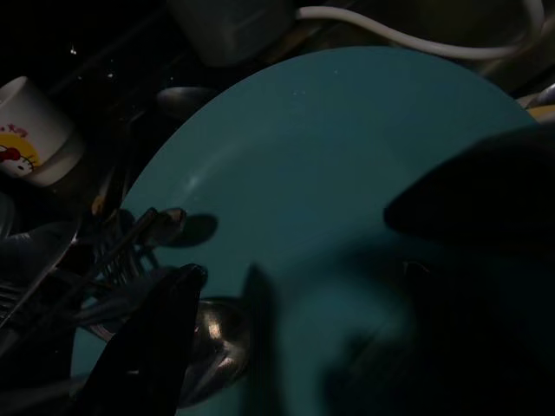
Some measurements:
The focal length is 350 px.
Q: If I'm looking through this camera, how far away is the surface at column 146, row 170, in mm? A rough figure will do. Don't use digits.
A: One hundred ninety-eight millimetres.
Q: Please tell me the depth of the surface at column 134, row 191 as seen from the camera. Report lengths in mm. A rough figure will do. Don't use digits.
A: One hundred ninety-six millimetres.
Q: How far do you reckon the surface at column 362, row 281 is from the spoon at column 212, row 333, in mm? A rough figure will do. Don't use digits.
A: Sixty millimetres.
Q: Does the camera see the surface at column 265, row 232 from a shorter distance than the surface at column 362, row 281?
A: No.
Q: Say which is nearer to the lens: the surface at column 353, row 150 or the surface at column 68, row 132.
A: The surface at column 353, row 150.
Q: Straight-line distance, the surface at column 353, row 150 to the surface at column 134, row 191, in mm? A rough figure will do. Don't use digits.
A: One hundred twenty-three millimetres.
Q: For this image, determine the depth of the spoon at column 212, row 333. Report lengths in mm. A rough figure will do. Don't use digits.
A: One hundred thirty-three millimetres.
